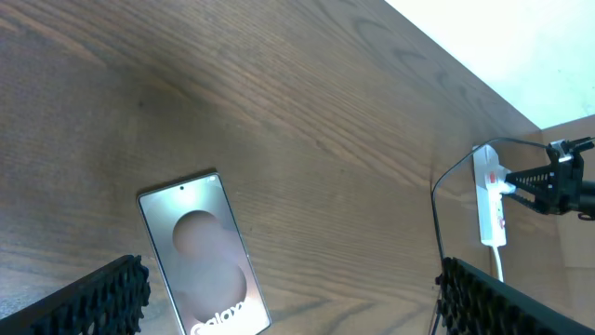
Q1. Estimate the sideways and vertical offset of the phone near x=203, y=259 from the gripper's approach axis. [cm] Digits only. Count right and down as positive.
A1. (-8.9, 12.6)

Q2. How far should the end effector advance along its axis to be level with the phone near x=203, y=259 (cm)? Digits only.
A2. 14.2

